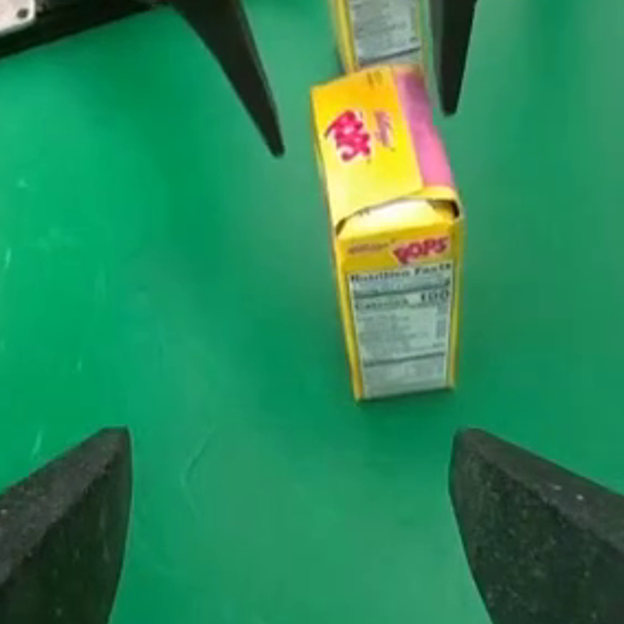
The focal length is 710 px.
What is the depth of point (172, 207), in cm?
41.9
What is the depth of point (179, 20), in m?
0.519
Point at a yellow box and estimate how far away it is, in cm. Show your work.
Position in the image: (394, 203)
Edge pixels: (332, 239), (462, 220)
Size in pixels = √((462 − 332)² + (239 − 220)²) = 131 px
Real size ≈ 4.1 cm
Depth = focal length × real size ÷ size in pixels = 710 × 4.1 ÷ 131 = 22.2 cm
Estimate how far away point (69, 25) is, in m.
0.536
